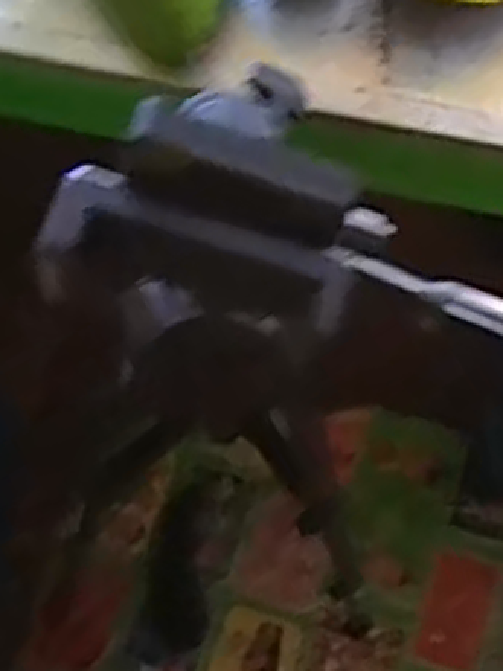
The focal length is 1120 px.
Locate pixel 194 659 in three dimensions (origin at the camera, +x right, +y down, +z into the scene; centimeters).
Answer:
(-6.5, 37.3, 136.7)

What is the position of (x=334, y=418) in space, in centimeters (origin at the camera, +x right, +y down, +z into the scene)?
(10.0, 9.8, 136.4)

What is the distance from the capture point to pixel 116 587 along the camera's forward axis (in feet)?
4.476

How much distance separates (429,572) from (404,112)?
35.02 inches

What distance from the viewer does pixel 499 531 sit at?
1365 mm

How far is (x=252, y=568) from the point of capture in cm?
136.3

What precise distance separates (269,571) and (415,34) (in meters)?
0.888

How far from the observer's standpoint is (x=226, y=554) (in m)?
1.419

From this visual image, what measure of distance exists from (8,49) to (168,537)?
905mm

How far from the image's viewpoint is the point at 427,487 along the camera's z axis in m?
1.372

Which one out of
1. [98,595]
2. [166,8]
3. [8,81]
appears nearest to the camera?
[166,8]

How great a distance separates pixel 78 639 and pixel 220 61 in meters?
0.918

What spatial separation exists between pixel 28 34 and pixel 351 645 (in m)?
0.937

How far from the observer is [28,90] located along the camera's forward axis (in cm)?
62.0

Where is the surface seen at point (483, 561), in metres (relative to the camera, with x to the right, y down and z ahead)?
(0.277, 0.266, 1.362)

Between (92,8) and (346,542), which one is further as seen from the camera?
(346,542)

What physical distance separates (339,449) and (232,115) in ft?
3.460

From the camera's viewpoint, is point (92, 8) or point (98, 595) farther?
point (98, 595)

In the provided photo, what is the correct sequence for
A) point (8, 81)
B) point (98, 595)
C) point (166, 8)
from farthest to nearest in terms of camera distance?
1. point (98, 595)
2. point (8, 81)
3. point (166, 8)

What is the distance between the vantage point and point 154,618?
54.37 inches

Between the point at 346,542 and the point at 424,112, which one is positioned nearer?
the point at 424,112

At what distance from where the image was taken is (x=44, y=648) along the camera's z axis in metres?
1.330

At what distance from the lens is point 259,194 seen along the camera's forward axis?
256 millimetres
